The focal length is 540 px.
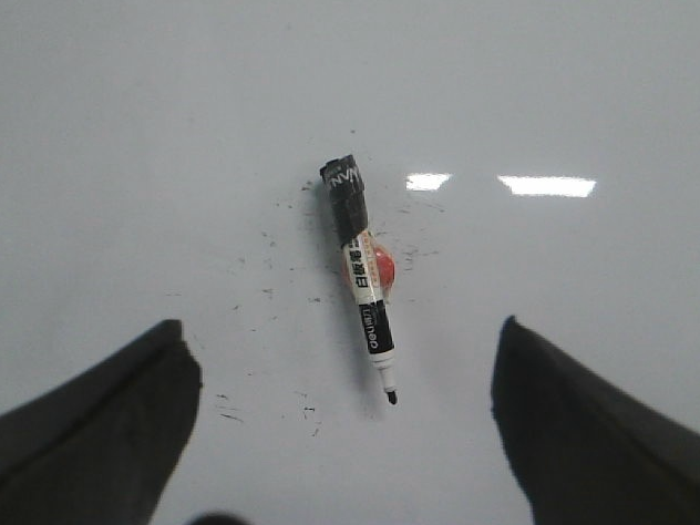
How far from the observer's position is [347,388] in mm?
328

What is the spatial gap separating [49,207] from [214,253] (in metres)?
0.100

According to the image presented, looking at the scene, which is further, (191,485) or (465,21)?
(191,485)

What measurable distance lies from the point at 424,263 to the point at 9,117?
0.842 feet

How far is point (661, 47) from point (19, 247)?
15.27 inches

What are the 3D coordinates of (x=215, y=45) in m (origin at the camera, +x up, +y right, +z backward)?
(0.125, -0.078, -0.309)

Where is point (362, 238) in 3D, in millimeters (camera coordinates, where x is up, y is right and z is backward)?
(13, 7, -292)

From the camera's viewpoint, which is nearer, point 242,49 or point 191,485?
point 242,49

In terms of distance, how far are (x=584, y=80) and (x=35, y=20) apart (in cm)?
31.6

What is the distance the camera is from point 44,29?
0.310m

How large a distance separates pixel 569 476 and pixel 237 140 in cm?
26.8

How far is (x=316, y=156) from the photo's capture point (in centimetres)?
31.4

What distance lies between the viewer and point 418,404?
32.9 centimetres

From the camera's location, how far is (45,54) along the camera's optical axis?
312 millimetres

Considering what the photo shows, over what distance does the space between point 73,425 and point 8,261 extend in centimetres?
30.0

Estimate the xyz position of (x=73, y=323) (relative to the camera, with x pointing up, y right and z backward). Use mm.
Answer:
(-36, -164, -327)

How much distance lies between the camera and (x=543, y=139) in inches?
12.24

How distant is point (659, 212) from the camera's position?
0.314 meters

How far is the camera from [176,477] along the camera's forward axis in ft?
1.101

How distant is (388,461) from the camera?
1.097ft
